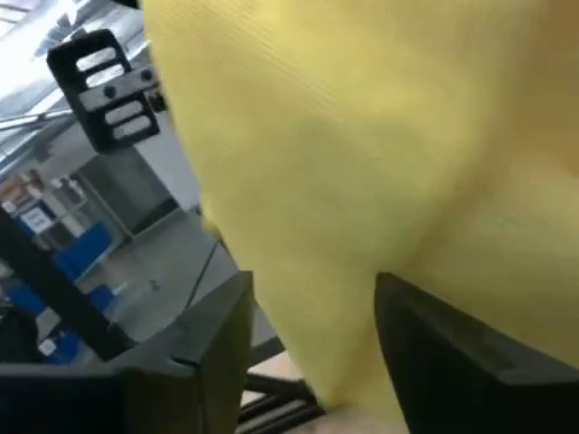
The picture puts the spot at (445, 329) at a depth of 2.9 inches.
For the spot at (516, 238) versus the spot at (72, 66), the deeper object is the spot at (72, 66).
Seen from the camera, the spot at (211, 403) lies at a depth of 2.5 inches.
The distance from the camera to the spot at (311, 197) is 4.3 inches.
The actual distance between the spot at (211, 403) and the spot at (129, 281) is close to 208.2 inches.
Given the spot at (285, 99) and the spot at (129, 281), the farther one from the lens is the spot at (129, 281).
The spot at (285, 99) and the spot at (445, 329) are 2.6 inches apart.
